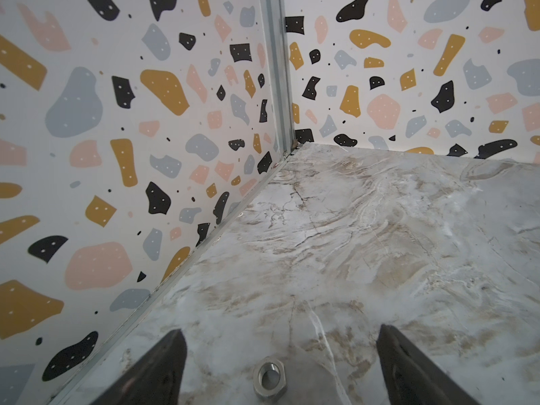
Operator: Give me the depth of pixel (x=228, y=377). (in mm)
Robot: 176
Operator: Could you check if pixel (x=446, y=47) is closer to the camera than 560 millimetres? (Y/N)
Robot: Y
Operator: How far into the scene is pixel (x=413, y=76), counting from the camera (mm)?
Robot: 372
Operator: Guess how far pixel (x=397, y=273) is from the lens. (in mm)
Robot: 220
Operator: Pixel (x=413, y=76) to pixel (x=487, y=268), how far (mm)?
Robot: 304
Operator: Tell me the distance from the viewpoint to pixel (x=95, y=214). (in mm)
Robot: 250
Operator: How far is pixel (x=487, y=268) from me, looking through this camera (mm)?
Robot: 207
